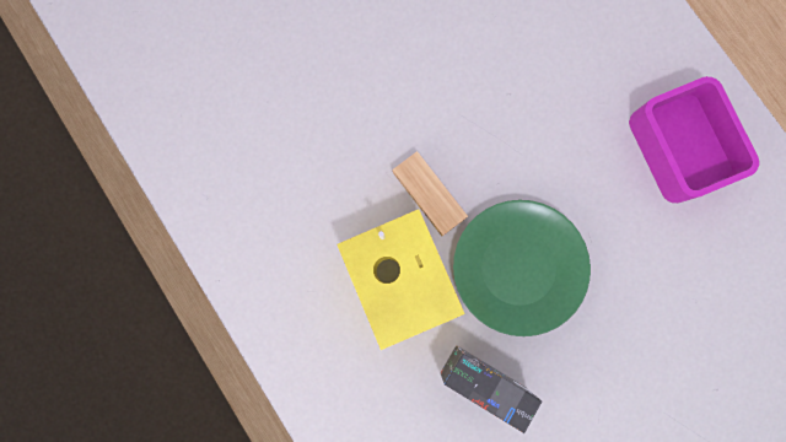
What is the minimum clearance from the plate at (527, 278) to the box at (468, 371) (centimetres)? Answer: about 3.3 cm
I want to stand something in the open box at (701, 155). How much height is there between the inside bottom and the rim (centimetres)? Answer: about 3.7 cm
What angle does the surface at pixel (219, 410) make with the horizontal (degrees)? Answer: about 90°
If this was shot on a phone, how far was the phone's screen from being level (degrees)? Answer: about 7°
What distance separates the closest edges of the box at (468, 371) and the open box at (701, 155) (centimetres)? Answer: about 25.1 cm
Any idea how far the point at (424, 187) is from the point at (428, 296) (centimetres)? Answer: about 12.1 cm
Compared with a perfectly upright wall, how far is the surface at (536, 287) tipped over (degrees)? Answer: about 90°
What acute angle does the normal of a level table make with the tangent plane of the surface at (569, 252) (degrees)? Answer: about 60°
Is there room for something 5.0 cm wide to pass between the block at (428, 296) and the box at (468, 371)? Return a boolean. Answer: false
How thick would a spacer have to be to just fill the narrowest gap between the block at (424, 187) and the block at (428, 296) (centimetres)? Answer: about 0.7 cm
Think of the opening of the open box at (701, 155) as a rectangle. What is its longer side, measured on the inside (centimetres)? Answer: about 9.8 cm
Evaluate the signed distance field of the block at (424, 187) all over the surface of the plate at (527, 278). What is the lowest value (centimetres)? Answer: about 0.6 cm
